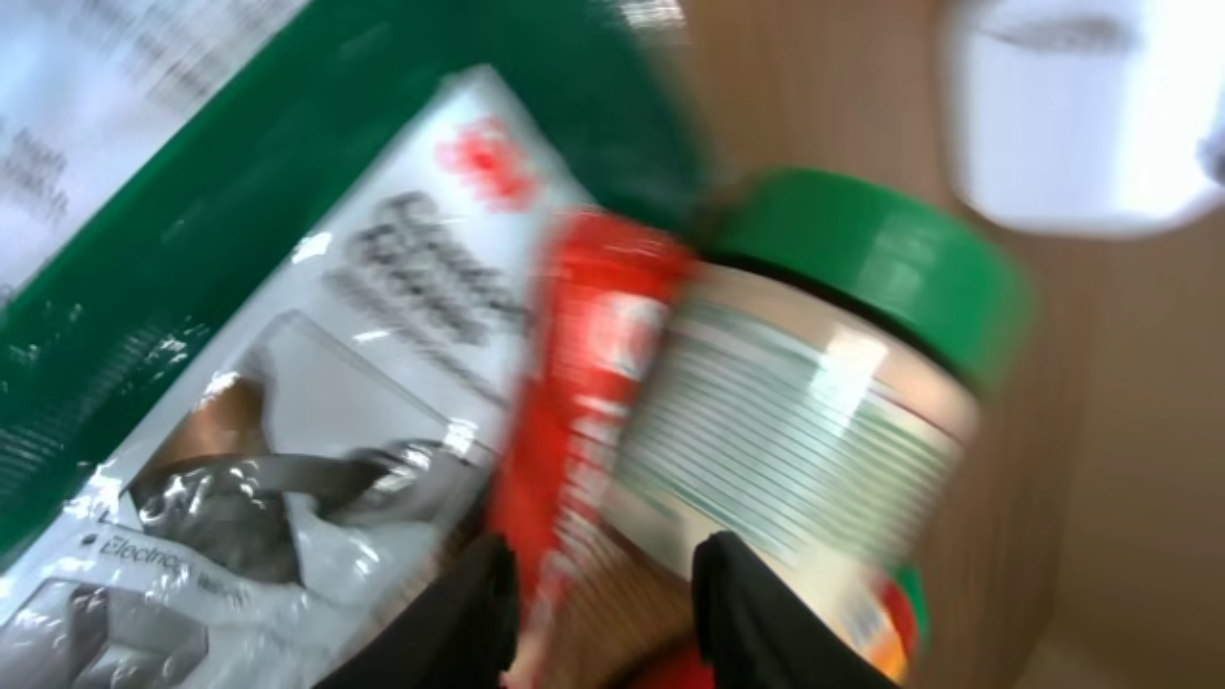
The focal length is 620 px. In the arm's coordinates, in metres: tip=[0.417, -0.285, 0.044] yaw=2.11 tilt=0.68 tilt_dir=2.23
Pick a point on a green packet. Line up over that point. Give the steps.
Green packet: pixel (155, 274)
Spot straight below the gripper: (496, 466)
Gap right in the image ≈ -0.044 m
Gap up in the image ≈ 0.045 m
Image right, in the arm's axes = (cos(yaw), sin(yaw)) = (cos(2.11), sin(2.11)) = (-0.513, 0.858)
Image up, in the arm's axes = (-sin(yaw), cos(yaw)) = (-0.858, -0.513)
Move = gap right × image right + gap up × image up = -0.044 × (-0.513, 0.858) + 0.045 × (-0.858, -0.513) = (-0.016, -0.061) m
New position = tip + move = (0.417, -0.285) + (-0.016, -0.061) = (0.401, -0.346) m
Distance to move = √((-0.016)² + (-0.061)²) = 0.063 m
Lined up before the move (within 0.02 m)? 0.063 ≥ 0.02, so no
